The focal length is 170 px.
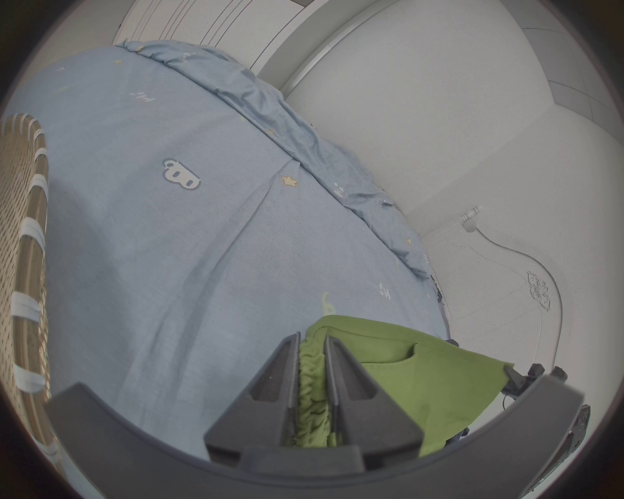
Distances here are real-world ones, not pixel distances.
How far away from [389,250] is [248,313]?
516mm

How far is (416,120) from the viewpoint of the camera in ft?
3.293

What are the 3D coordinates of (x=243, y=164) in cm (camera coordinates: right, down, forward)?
(-10.6, -13.1, 23.1)

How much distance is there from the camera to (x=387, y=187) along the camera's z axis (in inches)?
56.27

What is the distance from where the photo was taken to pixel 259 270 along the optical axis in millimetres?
163

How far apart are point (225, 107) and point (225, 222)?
0.344m

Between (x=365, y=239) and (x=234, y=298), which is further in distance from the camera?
(x=365, y=239)

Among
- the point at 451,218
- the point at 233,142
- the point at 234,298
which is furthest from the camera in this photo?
the point at 451,218

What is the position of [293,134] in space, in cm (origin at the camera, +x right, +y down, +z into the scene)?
(-4.8, -29.3, 37.7)

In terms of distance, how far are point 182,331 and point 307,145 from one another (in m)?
0.454

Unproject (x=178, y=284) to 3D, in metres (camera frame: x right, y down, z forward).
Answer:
(-0.100, 0.026, 0.104)

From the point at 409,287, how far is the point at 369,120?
1.275m

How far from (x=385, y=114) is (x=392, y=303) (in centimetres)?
140.7

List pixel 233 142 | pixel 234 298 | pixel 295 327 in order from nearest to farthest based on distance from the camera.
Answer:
pixel 234 298
pixel 295 327
pixel 233 142

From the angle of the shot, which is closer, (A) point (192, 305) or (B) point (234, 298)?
(A) point (192, 305)

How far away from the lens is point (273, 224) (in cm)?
21.1

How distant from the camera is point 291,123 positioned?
0.373m

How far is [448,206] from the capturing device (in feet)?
3.876

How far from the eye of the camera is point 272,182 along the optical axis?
260 millimetres

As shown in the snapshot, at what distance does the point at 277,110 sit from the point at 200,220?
406mm

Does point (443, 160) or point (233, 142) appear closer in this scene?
point (233, 142)

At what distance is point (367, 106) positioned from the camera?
3.302 ft

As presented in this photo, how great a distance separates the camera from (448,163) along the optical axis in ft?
3.844
